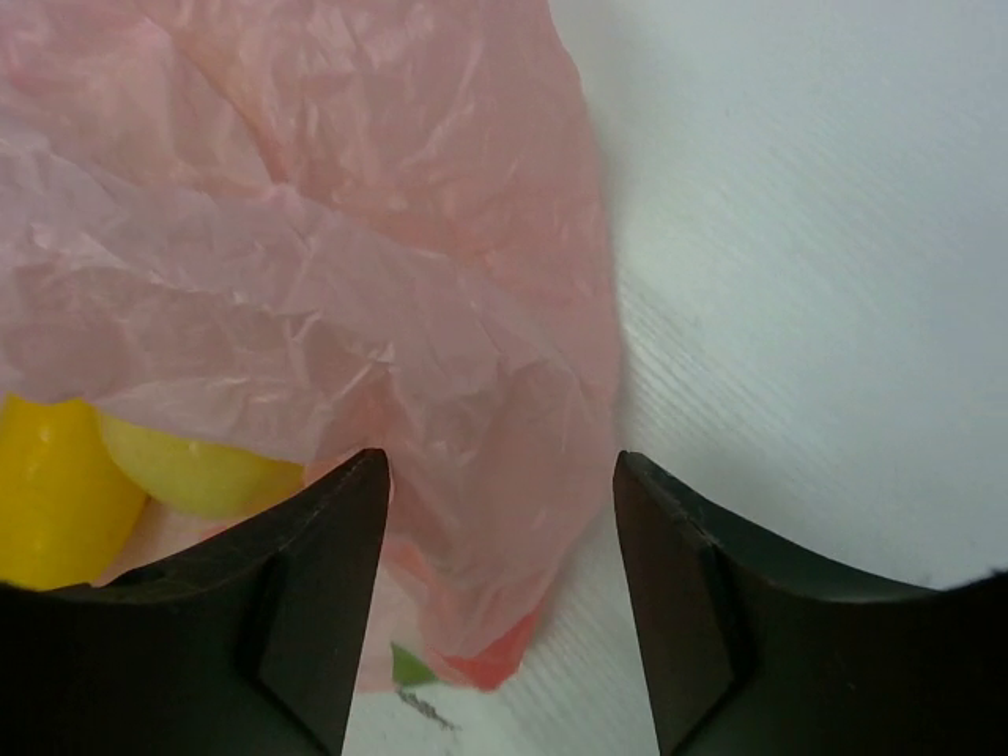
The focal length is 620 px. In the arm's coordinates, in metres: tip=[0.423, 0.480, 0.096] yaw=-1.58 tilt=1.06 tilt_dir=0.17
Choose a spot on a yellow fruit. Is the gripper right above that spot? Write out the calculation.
Yellow fruit: at (71, 507)
Where the gripper would land: (507, 456)
Offset right in the picture ~ -0.184 m
Offset up in the picture ~ -0.019 m
Picture right, in the arm's axes = (cos(yaw), sin(yaw)) = (cos(-1.58), sin(-1.58)) = (-0.009, -1.000)
Picture up, in the arm's axes = (-sin(yaw), cos(yaw)) = (1.000, -0.009)
Move = offset right * picture right + offset up * picture up = -0.184 * (-0.009, -1.000) + (-0.019) * (1.000, -0.009) = (-0.017, 0.184) m
Target = tip + move = (0.423, 0.480) + (-0.017, 0.184) = (0.406, 0.664) m
Length of the move = sqrt((-0.017)**2 + 0.184**2) = 0.185 m
Lined up (within 0.02 m)? 0.185 >= 0.02, so no
